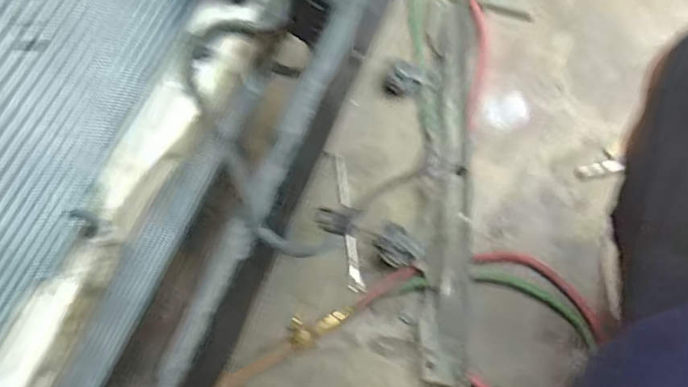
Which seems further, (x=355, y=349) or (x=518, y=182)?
(x=518, y=182)

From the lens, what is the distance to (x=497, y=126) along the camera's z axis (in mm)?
964

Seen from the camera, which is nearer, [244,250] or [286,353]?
[244,250]

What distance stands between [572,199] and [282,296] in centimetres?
50.5

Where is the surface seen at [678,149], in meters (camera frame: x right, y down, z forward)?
(0.308, -0.041, 0.507)

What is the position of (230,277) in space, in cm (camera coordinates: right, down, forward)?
(-9.9, 7.4, 48.8)

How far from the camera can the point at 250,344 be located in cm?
84.9

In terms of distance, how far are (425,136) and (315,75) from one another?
0.413 metres

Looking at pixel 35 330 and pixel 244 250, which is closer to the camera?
pixel 35 330

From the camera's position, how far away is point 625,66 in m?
0.948

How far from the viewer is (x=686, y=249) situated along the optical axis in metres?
0.502

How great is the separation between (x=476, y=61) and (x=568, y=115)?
18.8cm

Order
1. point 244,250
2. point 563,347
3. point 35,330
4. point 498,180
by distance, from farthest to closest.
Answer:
point 498,180
point 563,347
point 244,250
point 35,330

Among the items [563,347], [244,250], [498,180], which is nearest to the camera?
[244,250]

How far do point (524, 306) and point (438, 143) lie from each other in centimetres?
29.6

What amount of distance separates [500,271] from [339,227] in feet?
1.265

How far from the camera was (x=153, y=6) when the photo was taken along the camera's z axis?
463 mm

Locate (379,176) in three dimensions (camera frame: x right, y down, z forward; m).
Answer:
(0.060, -0.028, 0.943)

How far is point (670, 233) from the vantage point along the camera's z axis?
508mm

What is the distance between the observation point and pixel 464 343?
79.3cm

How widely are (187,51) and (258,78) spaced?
232 millimetres

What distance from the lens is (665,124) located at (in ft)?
1.669

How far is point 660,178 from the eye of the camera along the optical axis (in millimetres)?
512
